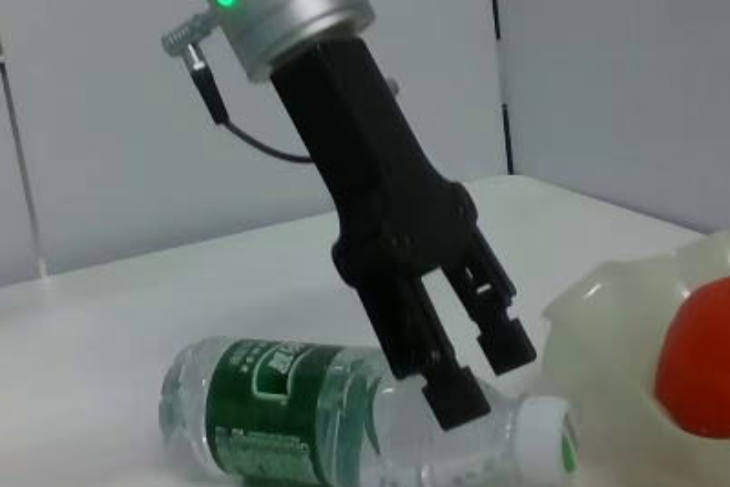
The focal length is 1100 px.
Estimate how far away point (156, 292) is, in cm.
76.9
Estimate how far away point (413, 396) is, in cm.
44.1
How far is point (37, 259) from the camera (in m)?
0.858
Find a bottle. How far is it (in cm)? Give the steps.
Pixel: (283, 414)
Endpoints: (159, 410), (576, 439)
Size in pixels = √((576 - 159)² + (439 - 410)²) = 418 px
Physical size ≈ 18.0 cm
Depth = focal length × physical size / size in pixels = 1100 × 18.0 / 418 = 47.4 cm
